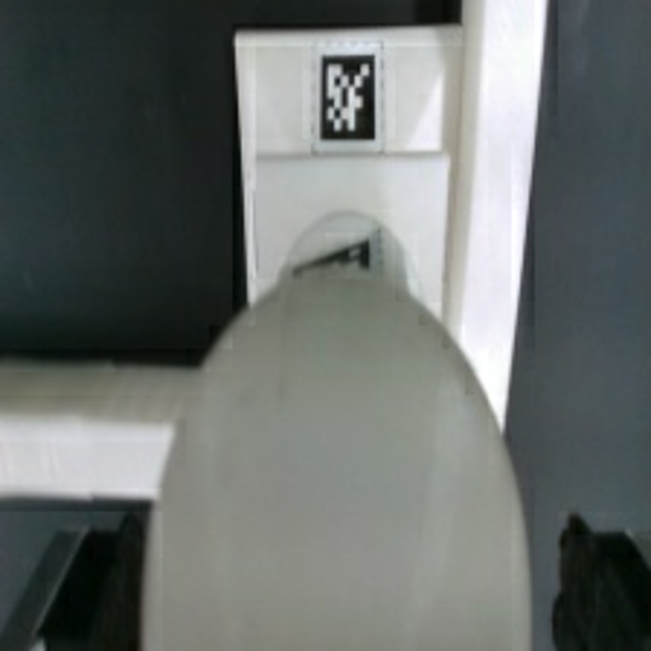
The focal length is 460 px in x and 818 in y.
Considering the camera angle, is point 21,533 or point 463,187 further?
point 21,533

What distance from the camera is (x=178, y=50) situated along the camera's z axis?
184 millimetres

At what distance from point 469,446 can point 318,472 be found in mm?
26

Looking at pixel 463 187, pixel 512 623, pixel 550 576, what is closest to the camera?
pixel 512 623

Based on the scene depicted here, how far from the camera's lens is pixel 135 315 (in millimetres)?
209

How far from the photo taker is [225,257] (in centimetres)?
20.2

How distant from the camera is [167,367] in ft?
0.70

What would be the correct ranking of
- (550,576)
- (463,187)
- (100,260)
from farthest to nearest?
(550,576) > (100,260) > (463,187)

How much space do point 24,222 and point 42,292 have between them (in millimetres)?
19

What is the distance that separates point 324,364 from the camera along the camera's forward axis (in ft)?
0.27

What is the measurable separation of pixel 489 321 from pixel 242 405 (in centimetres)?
12.2

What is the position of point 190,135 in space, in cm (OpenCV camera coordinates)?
(-5.8, -4.3, 19.1)

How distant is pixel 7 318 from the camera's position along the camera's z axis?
0.21 meters

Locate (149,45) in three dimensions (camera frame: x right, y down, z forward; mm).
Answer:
(-72, -62, 184)

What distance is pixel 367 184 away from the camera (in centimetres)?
13.1

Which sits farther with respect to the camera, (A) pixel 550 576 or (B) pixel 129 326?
(A) pixel 550 576

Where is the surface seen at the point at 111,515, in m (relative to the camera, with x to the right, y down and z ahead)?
(-0.108, 0.054, 0.228)

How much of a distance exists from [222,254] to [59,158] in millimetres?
71

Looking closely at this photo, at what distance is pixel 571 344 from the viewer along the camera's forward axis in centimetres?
20.8

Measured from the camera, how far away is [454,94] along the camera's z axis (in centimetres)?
17.4

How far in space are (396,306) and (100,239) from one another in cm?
16.3

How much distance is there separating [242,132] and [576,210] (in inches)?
5.51
